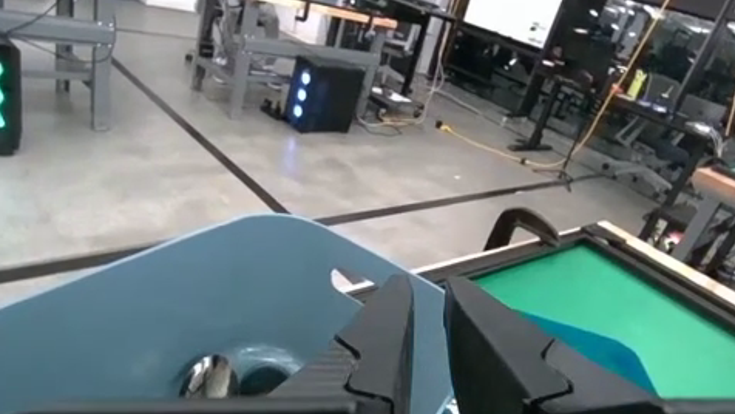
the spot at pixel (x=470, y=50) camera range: 5.34 metres
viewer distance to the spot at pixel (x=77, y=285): 0.25 metres
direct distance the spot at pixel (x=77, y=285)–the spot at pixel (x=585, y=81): 3.83 metres
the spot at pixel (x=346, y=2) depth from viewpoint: 3.31 metres
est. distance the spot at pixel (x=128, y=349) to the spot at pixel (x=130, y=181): 2.07 metres
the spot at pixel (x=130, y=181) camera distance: 2.16 metres
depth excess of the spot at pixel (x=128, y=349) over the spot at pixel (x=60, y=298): 0.05 metres
